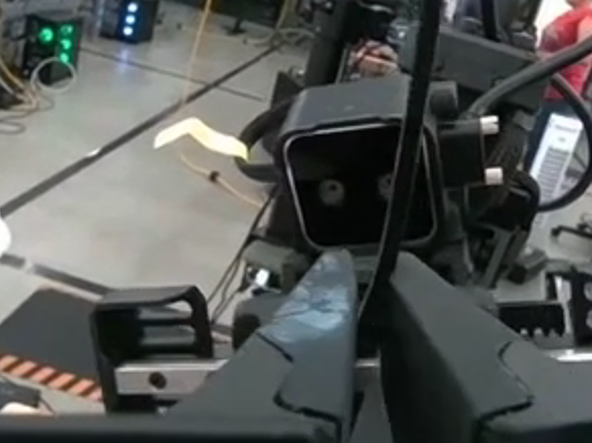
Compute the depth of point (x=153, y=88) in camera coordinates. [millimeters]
Around 5155 mm
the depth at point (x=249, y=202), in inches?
Around 146.6 in
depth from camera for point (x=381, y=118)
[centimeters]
Around 19.2 cm
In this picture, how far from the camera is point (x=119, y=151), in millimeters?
Around 3897 mm
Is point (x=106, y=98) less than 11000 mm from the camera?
Yes
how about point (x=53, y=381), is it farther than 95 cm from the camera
Yes
